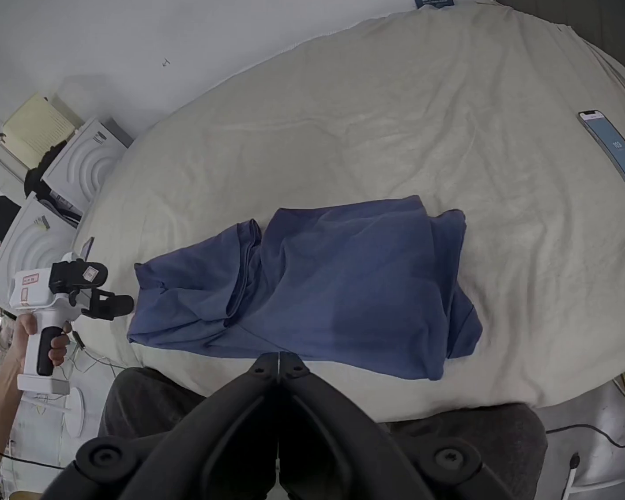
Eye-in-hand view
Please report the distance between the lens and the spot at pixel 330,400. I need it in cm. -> ~7.0 centimetres
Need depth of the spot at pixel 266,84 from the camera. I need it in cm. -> ~59.7 centimetres
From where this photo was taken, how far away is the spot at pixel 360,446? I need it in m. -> ~0.051 metres
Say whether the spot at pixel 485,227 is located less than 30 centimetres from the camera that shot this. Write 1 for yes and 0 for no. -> 1
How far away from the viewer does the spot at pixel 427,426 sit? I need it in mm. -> ~164 millimetres
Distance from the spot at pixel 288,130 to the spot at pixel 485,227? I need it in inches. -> ~13.5 inches
